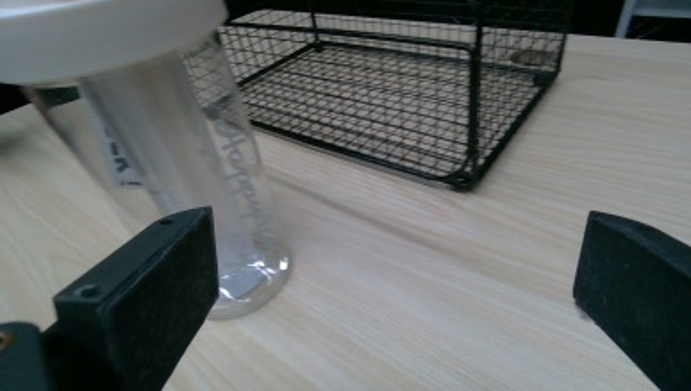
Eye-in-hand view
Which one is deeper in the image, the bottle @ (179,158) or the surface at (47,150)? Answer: The surface at (47,150)
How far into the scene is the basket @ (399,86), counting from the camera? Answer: 0.414 m
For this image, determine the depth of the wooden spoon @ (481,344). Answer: Wooden spoon not found
